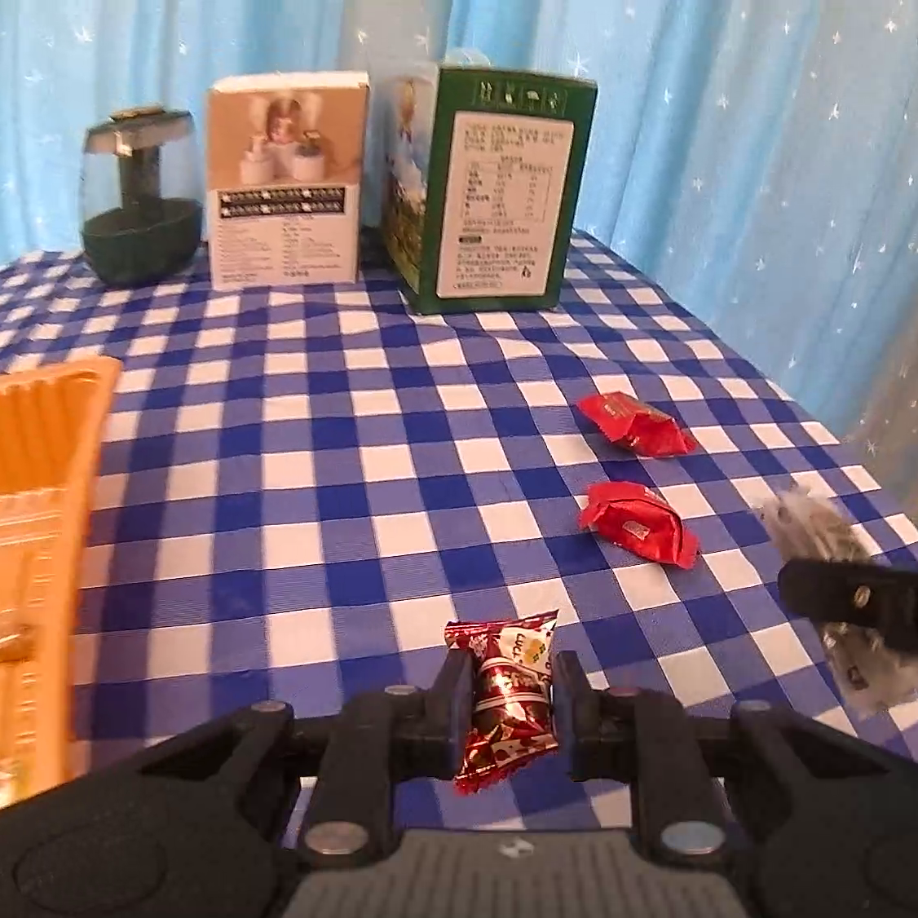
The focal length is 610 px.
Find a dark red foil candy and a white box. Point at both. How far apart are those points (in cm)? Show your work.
Dark red foil candy: pixel (505, 694), depth: about 13.7 cm
White box: pixel (284, 188), depth: about 42.8 cm
Difference across the image: about 36.6 cm
Depth difference = 42.8 - 13.7 = 29.1 cm
Distance = sqrt(difference across the image^2 + depth difference^2) = sqrt(36.6^2 + 29.1^2) = 46.8 cm
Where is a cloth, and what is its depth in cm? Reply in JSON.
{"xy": [518, 456], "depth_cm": 36.1}
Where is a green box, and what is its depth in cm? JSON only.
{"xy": [492, 188], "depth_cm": 41.1}
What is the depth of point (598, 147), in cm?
66.0
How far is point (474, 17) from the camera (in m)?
0.578
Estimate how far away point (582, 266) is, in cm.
61.0
